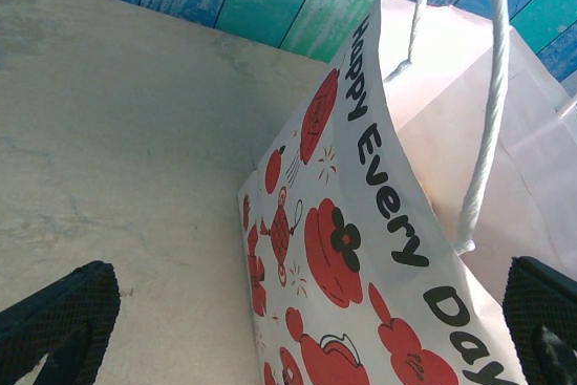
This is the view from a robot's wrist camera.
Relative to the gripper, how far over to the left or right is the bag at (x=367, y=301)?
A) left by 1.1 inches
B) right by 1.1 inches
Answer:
B)
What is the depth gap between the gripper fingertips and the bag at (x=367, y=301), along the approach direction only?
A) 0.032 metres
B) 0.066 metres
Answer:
B)
